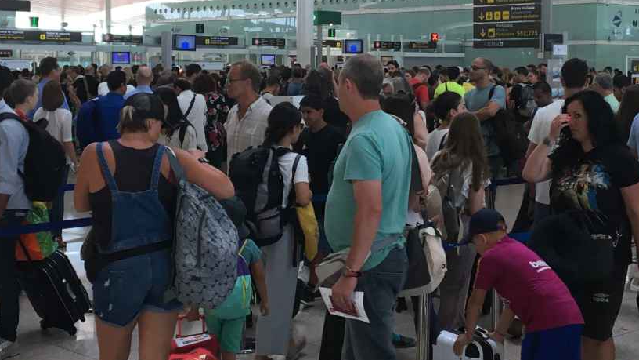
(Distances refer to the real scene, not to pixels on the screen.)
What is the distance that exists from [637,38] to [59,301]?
22.3 m

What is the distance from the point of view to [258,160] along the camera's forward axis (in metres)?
5.20

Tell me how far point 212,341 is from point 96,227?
4.46 feet

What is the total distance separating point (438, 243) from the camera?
4.34 metres

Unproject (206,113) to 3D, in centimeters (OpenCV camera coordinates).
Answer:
(-103, -61, 889)

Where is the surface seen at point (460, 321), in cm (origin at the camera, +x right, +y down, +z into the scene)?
(87, 86, 605)

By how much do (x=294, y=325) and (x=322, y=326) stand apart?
0.28m

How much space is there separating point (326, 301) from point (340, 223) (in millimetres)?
325

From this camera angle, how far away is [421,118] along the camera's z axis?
6277 mm

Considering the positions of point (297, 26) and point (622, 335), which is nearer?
point (622, 335)

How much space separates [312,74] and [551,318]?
2.75m

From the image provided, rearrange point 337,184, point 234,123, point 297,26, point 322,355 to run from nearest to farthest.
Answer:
point 337,184 < point 322,355 < point 234,123 < point 297,26

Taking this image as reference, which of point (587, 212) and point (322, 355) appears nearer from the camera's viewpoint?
point (587, 212)

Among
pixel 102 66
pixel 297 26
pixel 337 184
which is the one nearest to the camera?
pixel 337 184

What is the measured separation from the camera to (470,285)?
20.7 feet

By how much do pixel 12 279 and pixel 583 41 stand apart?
69.6 feet

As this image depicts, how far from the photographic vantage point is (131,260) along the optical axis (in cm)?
398

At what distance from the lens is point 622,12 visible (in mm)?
25118

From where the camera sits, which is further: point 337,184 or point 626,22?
point 626,22

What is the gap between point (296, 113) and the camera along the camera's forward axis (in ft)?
16.9

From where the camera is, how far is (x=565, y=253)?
14.8ft

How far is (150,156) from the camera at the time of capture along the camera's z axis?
399cm

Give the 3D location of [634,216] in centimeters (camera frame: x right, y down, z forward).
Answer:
(151, 18, 467)
